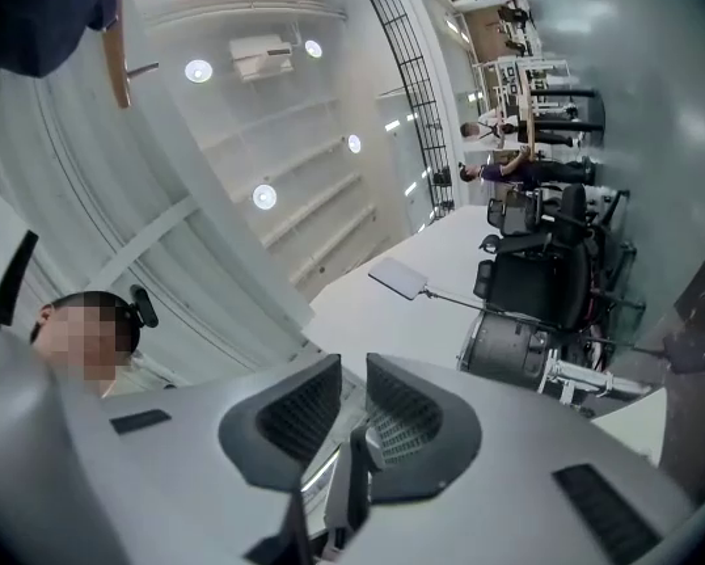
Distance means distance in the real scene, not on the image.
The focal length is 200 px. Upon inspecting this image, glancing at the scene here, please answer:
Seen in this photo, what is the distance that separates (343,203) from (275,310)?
5801mm

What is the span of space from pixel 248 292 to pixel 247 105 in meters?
4.867

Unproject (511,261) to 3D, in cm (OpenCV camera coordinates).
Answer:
(147.0, -16.0, 154.2)

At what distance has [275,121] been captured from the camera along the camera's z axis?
13.364 ft

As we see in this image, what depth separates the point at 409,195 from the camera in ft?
24.295

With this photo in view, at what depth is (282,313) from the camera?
6.484ft

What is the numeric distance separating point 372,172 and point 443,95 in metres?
3.653

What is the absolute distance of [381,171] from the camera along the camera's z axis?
6.763 metres

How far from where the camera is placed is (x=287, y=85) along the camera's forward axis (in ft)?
12.163

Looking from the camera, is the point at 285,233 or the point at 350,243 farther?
the point at 350,243

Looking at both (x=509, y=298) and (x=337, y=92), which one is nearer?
(x=509, y=298)

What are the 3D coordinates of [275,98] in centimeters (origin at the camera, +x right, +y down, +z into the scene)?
(-202.5, -475.7, 370.8)

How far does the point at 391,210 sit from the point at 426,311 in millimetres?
6545

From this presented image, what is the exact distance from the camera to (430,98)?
410.9 cm

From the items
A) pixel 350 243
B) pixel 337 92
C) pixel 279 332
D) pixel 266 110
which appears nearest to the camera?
pixel 279 332

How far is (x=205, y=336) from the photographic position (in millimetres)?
1546

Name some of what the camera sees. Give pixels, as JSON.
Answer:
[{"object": "rack peg", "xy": [144, 68]}, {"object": "cap", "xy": [22, 7]}]

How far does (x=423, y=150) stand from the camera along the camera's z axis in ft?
18.493
